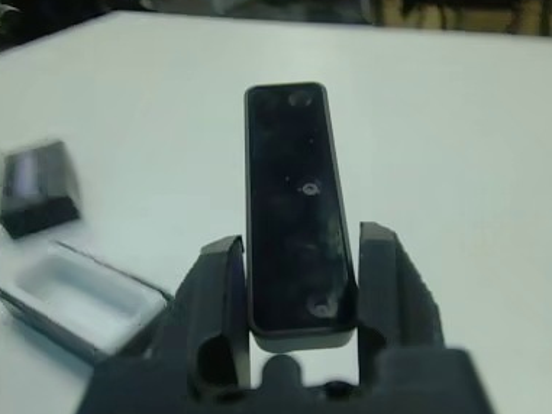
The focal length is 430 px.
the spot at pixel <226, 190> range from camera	348 mm
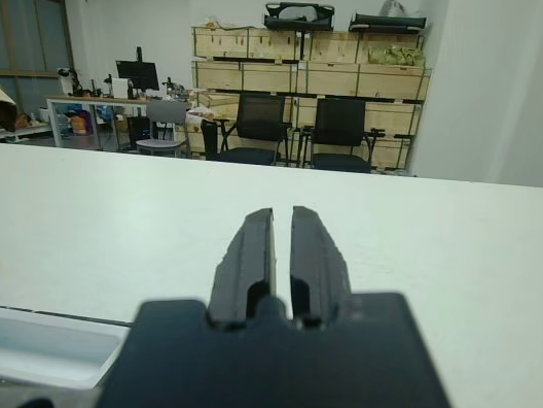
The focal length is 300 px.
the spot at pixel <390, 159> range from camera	2768 mm
